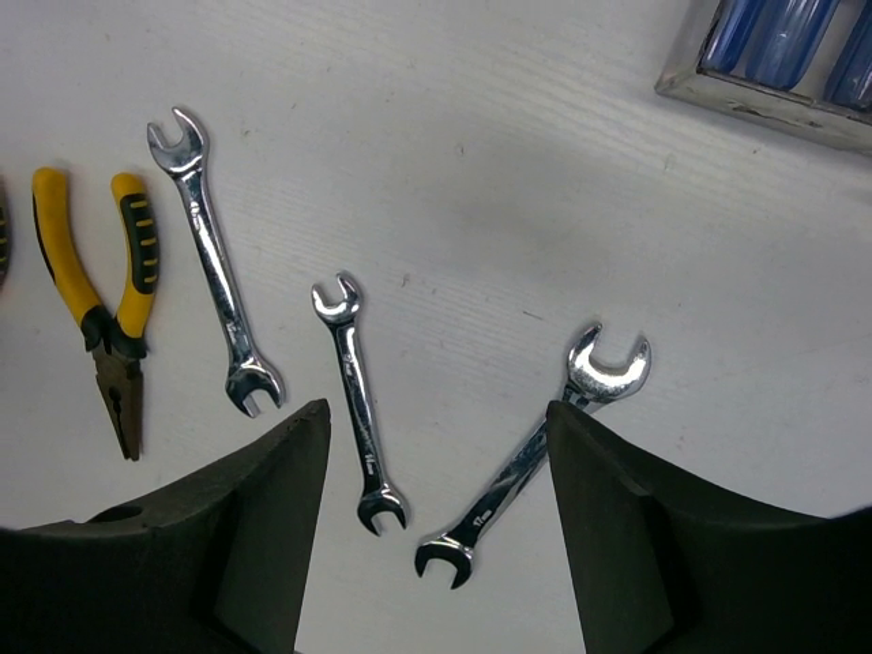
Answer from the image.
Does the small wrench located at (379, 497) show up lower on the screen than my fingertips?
Yes.
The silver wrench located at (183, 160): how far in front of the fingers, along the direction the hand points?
Approx. 15.1 cm.
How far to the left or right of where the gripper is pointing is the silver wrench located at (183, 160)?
Left 12.1 cm.
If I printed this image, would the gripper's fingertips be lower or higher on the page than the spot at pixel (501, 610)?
Higher.
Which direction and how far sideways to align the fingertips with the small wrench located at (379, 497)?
Left 3.3 cm.
